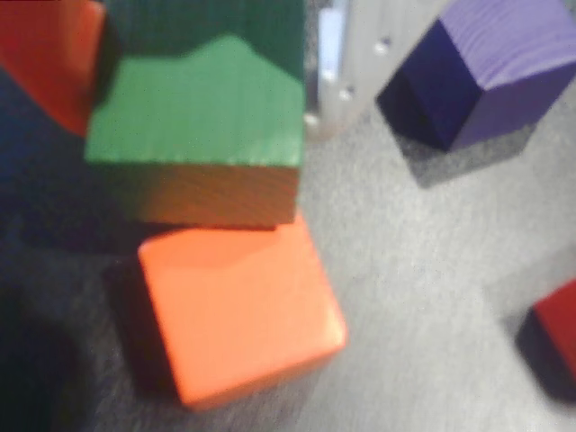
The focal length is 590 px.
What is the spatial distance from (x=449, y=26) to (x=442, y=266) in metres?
0.039

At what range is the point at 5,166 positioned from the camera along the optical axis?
9.6cm

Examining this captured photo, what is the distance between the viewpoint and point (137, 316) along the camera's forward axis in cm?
9.1

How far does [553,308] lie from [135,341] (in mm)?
66

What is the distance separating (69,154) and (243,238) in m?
0.045

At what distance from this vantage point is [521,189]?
4.09 inches

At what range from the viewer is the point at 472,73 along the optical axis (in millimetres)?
85

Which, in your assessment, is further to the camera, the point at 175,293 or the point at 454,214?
the point at 454,214

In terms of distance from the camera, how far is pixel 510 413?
0.297 feet

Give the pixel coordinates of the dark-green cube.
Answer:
[194, 125]

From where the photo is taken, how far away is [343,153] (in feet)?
0.339

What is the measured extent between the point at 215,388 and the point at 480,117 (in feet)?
0.192

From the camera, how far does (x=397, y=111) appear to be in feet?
0.347

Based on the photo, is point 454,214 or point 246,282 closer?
point 246,282

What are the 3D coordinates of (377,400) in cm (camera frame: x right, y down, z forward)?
(1.1, 2.9, 9.0)

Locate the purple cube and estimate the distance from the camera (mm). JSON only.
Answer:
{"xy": [486, 72], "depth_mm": 85}

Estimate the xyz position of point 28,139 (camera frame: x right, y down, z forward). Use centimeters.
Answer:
(-4.8, -1.3, 9.8)

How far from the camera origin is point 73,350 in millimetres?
87

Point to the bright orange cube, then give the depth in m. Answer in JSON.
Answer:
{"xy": [238, 315], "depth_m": 0.069}
